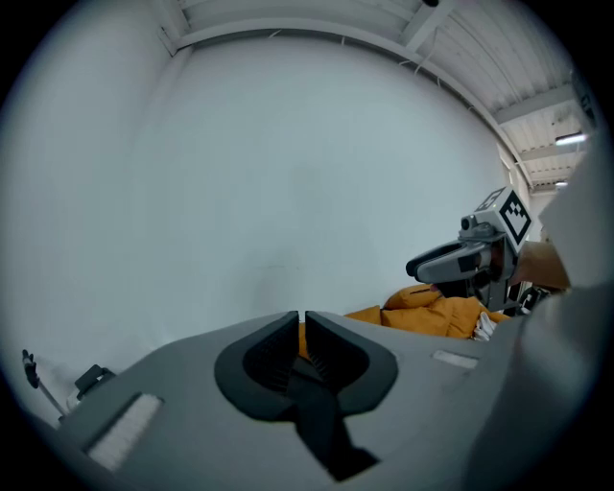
In this picture, how far from the camera is point <396, 222>? Answer in inches.

29.7 inches, roughly.

Where along the depth axis is point <235, 211>, counting from the camera? Answer in inches.

Looks like 25.5 inches.

In this picture, how far from the camera is point <421, 300>? Answer in inches.

That's 25.2 inches.

In this picture, how far from the camera is point <420, 247>? Answer in inches.

That's 31.0 inches.

Which of point <426, 226> and point <238, 261> is at the front, depth-wise?

Point <238, 261>, by the look of it.

Point <396, 222> and point <294, 111>: distance? Answer in inches.

Somewhere around 33.8 inches.

